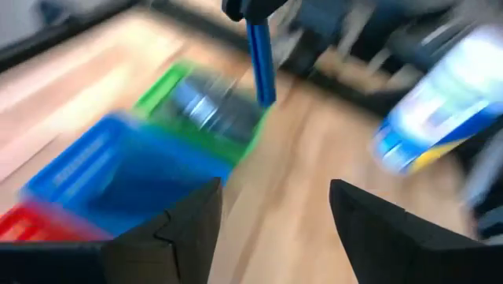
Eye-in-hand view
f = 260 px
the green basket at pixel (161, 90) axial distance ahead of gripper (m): 0.259
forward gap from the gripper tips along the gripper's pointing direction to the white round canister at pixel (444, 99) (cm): 25.3
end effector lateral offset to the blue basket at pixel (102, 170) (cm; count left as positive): 18.9
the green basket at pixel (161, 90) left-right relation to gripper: left
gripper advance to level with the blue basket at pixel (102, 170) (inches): 6.8
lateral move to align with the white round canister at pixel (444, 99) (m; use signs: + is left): -0.253
